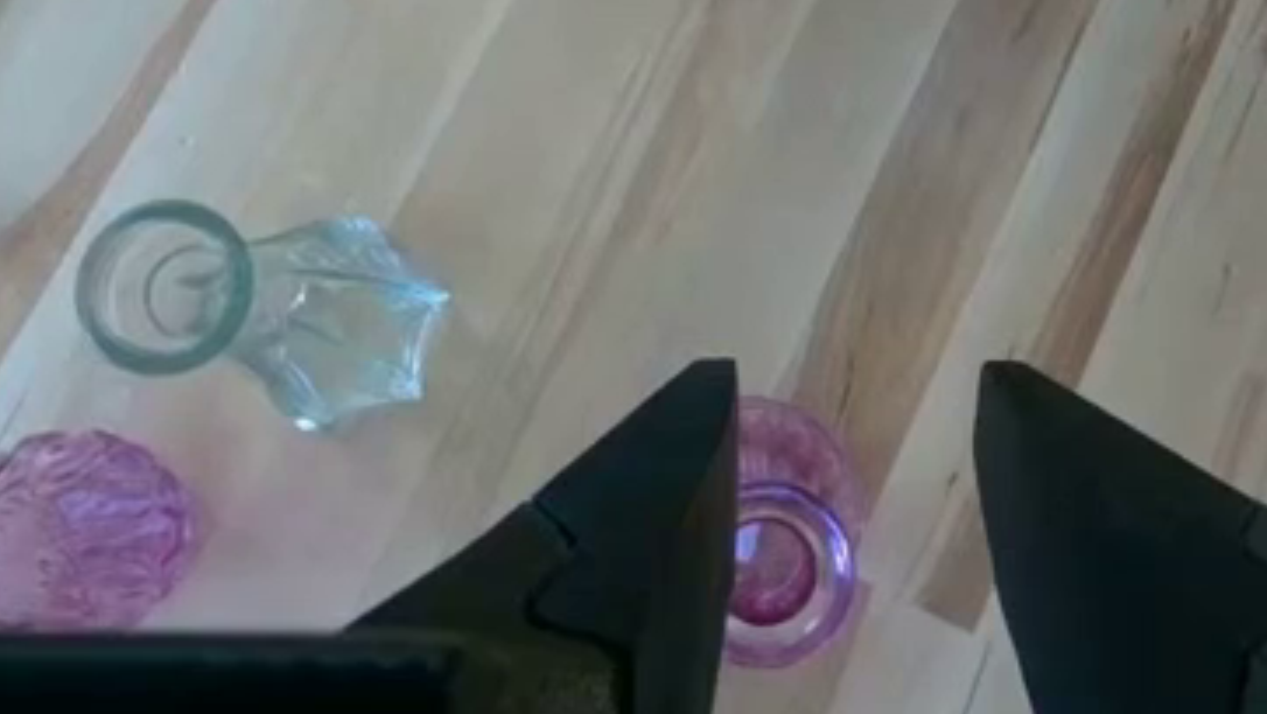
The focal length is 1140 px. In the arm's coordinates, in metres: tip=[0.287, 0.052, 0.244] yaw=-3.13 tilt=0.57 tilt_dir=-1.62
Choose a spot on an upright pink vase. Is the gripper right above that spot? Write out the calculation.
Upright pink vase: at (782, 558)
Going straight down, the gripper lands at: (779, 450)
Gap right in the picture ≈ -0.004 m
Gap up in the picture ≈ -0.022 m
Picture right, in the arm's axes = (cos(yaw), sin(yaw)) = (cos(-3.13), sin(-3.13)) = (-1.000, -0.012)
Picture up, in the arm's axes = (-sin(yaw), cos(yaw)) = (0.012, -1.000)
Move = gap right × picture right + gap up × picture up = -0.004 × (-1.000, -0.012) + (-0.022) × (0.012, -1.000) = (0.004, 0.022) m
New position = tip + move = (0.287, 0.052) + (0.004, 0.022) = (0.291, 0.074) m
Length of the move = √(0.004² + 0.022²) = 0.022 m
Lined up (within 0.02 m)? 0.022 ≥ 0.02, so no
